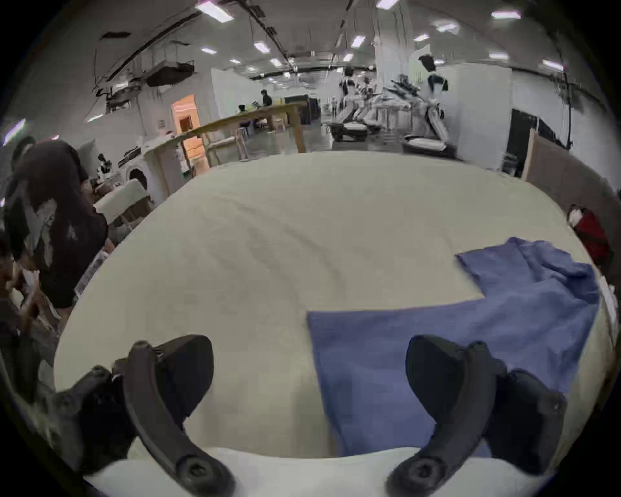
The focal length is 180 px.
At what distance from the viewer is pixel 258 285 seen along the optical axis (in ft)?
0.730

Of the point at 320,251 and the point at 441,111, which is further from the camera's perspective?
the point at 441,111

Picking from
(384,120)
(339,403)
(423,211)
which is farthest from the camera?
(384,120)

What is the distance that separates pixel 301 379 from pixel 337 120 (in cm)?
376.7

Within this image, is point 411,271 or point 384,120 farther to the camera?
point 384,120

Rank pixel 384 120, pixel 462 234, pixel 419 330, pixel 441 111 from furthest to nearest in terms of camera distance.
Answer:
pixel 384 120 → pixel 441 111 → pixel 462 234 → pixel 419 330

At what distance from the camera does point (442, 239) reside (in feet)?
0.812

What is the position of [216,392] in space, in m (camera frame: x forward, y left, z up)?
(0.125, 0.090, -0.137)

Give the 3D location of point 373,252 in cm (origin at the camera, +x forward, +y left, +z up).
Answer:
(24.5, -8.7, -0.5)

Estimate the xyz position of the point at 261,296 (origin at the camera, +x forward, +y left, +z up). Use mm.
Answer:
(209, 59, -57)

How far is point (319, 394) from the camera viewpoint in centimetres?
12.4

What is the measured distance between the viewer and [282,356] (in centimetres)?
15.4

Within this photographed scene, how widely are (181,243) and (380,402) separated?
1.344ft

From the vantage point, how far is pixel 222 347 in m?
0.162

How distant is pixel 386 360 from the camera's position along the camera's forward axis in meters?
0.137

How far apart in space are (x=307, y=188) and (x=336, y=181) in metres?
0.082

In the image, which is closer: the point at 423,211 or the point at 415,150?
the point at 423,211

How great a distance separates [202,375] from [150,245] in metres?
0.436

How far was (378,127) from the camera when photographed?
3.553m

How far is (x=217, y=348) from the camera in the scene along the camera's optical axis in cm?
16.1

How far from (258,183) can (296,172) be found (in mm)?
122

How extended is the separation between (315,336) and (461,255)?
0.232m

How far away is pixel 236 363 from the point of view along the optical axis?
0.149 meters
